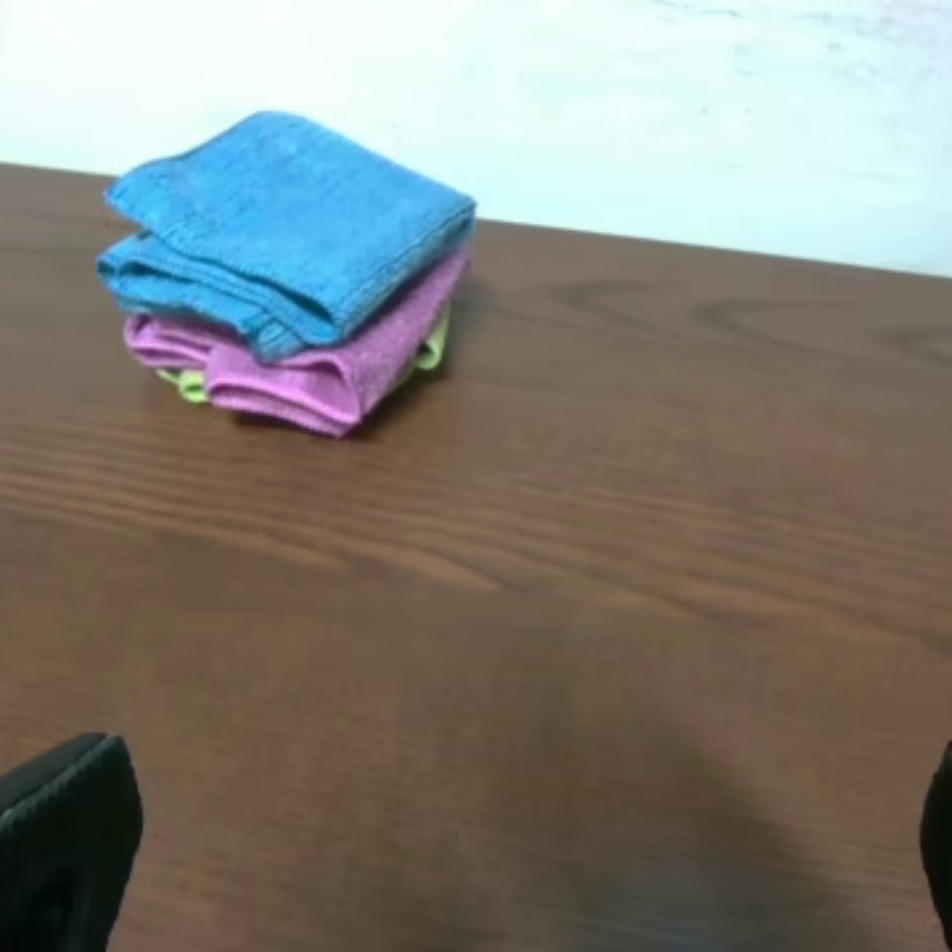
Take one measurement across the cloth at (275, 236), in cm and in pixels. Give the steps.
True size ≈ 13.2 cm
Edges: (119, 177), (401, 284)
Apparent size = sqrt((401 - 119)^2 + (284 - 177)^2) = 302 px
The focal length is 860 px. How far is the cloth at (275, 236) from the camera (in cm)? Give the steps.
Distance = focal length * true size / apparent size = 860 * 13.2 / 302 = 37.6 cm
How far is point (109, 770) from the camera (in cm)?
9.0
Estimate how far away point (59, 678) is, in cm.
28.3
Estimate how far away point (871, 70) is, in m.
0.54
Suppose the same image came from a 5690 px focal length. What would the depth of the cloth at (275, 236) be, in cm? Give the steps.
Distance = focal length * true size / apparent size = 5690 * 13.2 / 302 = 248.7 cm
